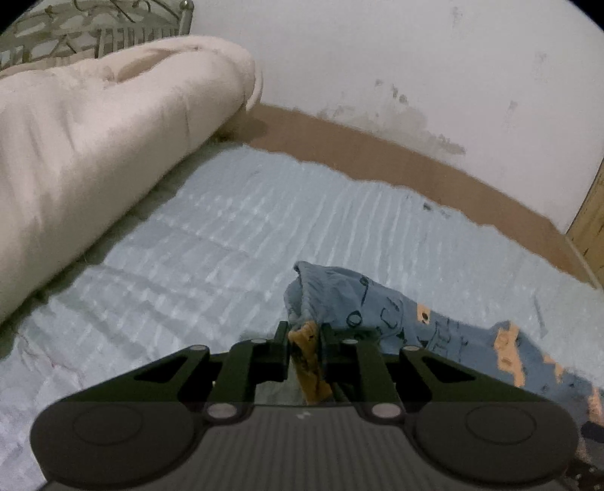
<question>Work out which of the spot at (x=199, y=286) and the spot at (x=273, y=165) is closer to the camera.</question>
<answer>The spot at (x=199, y=286)</answer>
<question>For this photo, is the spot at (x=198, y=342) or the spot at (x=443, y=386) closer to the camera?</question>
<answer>The spot at (x=443, y=386)</answer>
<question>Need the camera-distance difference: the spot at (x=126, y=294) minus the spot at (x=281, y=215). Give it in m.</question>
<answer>Approx. -0.139 meters</answer>
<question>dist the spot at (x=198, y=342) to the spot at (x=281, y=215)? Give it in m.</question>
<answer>Approx. 0.201 meters</answer>
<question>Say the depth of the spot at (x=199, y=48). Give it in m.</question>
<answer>Approx. 0.460 meters</answer>
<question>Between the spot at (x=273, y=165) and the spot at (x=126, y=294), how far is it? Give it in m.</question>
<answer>Approx. 0.334 meters</answer>
